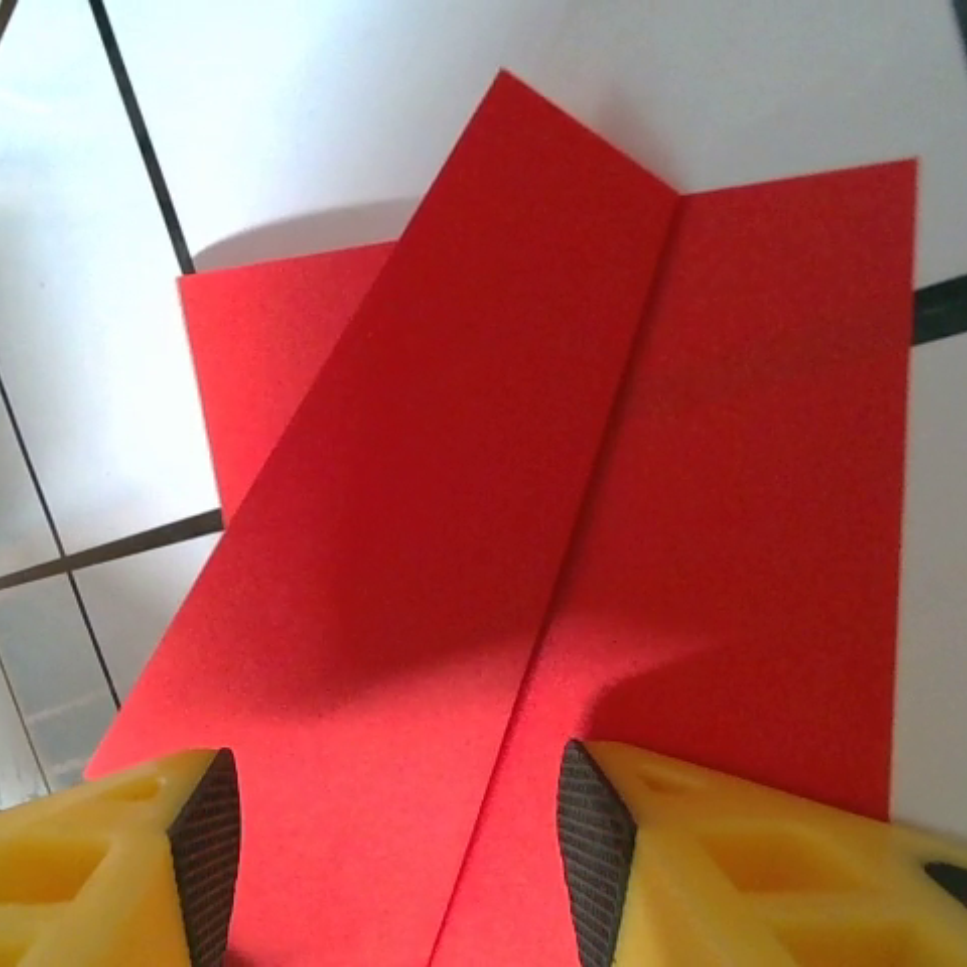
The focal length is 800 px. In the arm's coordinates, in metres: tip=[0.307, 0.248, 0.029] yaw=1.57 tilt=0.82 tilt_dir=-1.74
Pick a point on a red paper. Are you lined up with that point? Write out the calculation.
Red paper: pixel (349, 643)
Going straight down, the gripper lands at: (456, 747)
Error right in the image ≈ -0.013 m
Error up in the image ≈ 0.012 m
Image right, in the arm's axes = (cos(yaw), sin(yaw)) = (cos(1.57), sin(1.57)) = (0.001, 1.000)
Image up, in the arm's axes = (-sin(yaw), cos(yaw)) = (-1.000, 0.001)
Move = error right * image right + error up * image up = -0.013 * (0.001, 1.000) + 0.012 * (-1.000, 0.001) = (-0.012, -0.013) m
New position = tip + move = (0.307, 0.248) + (-0.012, -0.013) = (0.295, 0.235) m
Distance to move = sqrt((-0.012)^2 + (-0.013)^2) = 0.018 m
Lined up (within 0.02 m)? 0.018 < 0.02, so yes
